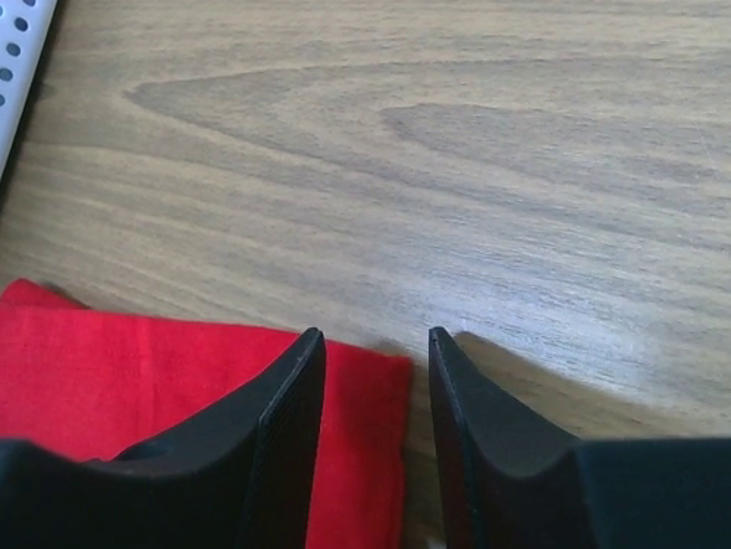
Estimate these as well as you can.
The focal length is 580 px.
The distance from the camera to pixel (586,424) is 13.2 cm.
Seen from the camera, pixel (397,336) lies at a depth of 15.9 cm.
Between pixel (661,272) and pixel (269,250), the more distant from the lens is pixel (269,250).
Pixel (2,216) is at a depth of 26.7 cm.
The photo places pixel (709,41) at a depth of 12.9 cm.
